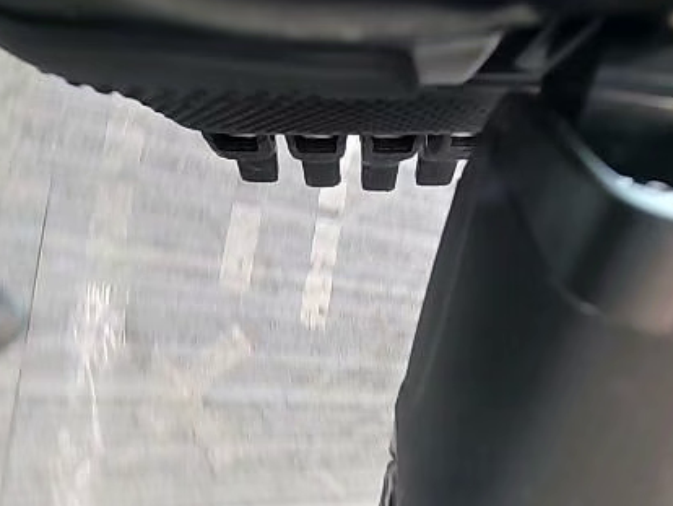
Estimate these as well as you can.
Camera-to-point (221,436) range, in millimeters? Point (221,436) sits about 617 mm away.
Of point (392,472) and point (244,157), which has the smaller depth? Point (392,472) is nearer.
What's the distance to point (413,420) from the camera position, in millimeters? I'd say 63 mm.
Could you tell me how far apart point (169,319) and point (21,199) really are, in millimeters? Just about 203 mm.
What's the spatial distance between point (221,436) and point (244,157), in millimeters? 570 mm
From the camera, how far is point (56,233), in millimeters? About 540 mm.
